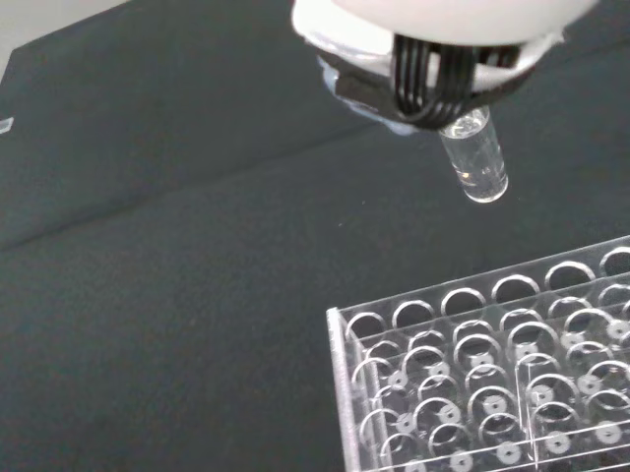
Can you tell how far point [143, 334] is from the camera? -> About 16.7 inches from the camera.
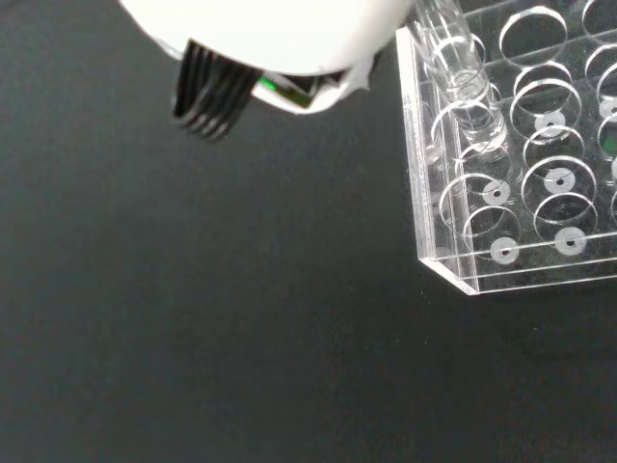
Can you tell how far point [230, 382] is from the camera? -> About 11.1 inches from the camera.
